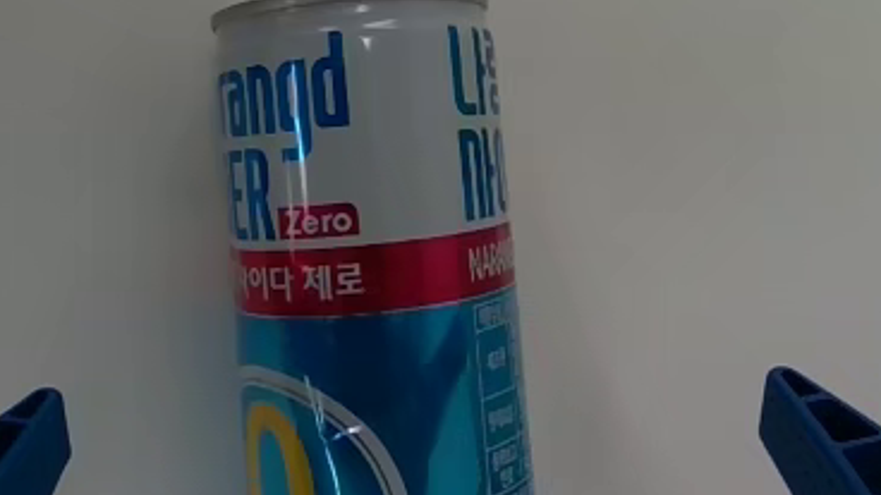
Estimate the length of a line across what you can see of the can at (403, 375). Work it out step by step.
Real size ≈ 5.0 cm
Edge pixels: (240, 390), (521, 365)
Size in pixels = √((521 − 240)² + (390 − 365)²) = 282 px
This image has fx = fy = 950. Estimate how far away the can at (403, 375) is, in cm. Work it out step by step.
Depth = focal length × real size / size in pixels = 950 × 5.0 / 282 = 16.8 cm
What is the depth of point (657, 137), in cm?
23.5
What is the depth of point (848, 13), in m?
0.260
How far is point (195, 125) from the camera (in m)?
0.193
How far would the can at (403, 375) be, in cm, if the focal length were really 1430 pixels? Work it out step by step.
Depth = focal length × real size / size in pixels = 1430 × 5.0 / 282 = 25.4 cm
